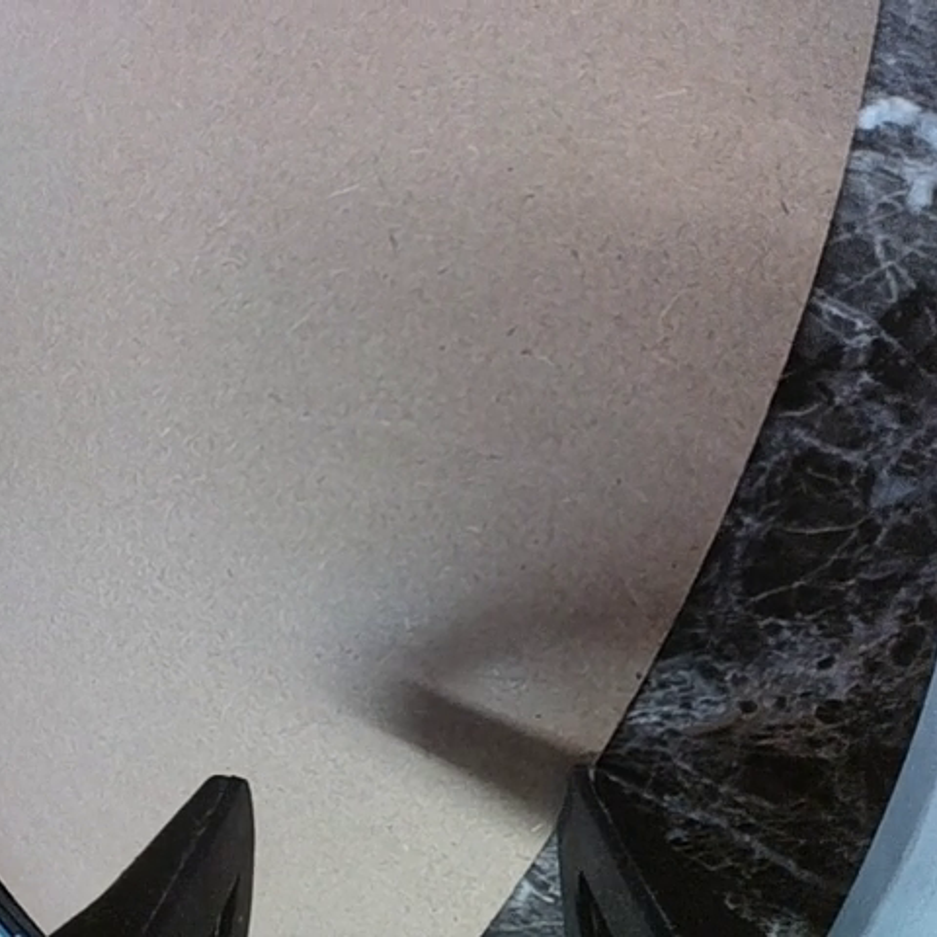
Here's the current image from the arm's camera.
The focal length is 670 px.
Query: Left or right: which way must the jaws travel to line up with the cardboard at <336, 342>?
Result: left
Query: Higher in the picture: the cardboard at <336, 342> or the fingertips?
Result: the cardboard at <336, 342>
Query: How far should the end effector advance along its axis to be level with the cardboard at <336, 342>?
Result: 42 millimetres
